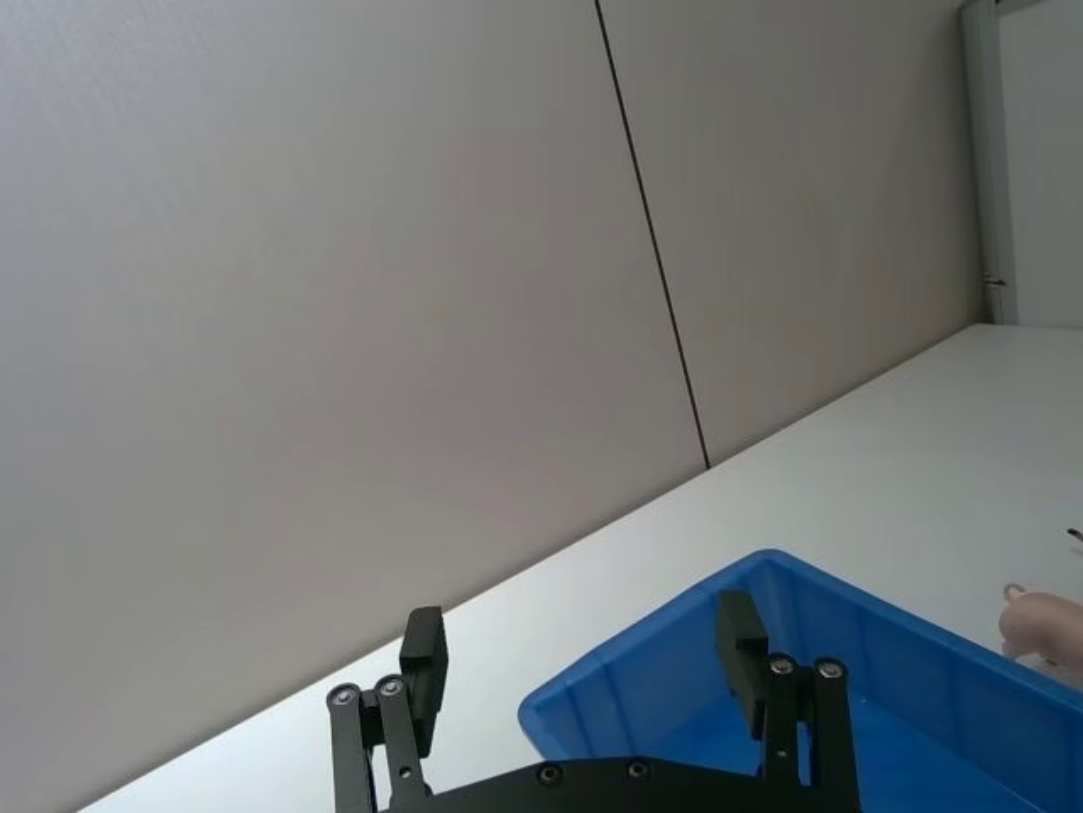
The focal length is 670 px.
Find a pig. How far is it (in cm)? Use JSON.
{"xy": [1039, 622], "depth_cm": 31.9}
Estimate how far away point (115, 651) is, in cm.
44.1
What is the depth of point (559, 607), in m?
0.51
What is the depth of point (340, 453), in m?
0.49
